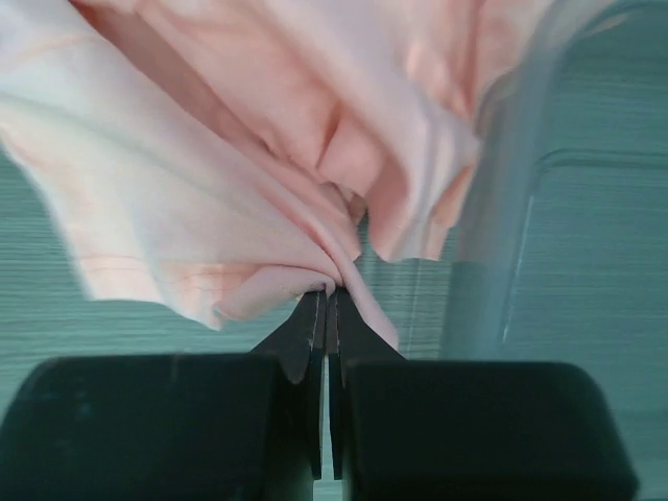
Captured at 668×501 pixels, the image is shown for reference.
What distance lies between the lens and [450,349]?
0.803ft

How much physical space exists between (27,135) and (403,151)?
0.139 meters

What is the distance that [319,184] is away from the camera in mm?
177

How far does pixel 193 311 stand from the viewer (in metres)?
0.168

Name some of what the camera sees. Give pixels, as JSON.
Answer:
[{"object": "pink cloth", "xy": [239, 158]}]

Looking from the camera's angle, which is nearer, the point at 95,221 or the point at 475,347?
the point at 95,221

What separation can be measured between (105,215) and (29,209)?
62mm

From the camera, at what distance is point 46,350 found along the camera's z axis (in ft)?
0.690

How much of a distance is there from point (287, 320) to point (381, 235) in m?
0.080

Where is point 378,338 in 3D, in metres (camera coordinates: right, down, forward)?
(0.010, 0.021, 0.096)

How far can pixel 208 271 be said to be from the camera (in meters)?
0.160

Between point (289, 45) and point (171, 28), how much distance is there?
5.2 cm

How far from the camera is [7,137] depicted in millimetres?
147

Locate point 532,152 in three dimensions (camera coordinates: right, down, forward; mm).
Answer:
(105, -52, 217)

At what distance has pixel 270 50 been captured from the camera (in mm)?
165

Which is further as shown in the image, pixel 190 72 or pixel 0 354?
pixel 0 354

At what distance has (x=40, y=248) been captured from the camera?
19.6cm

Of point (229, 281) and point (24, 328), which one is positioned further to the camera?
point (24, 328)
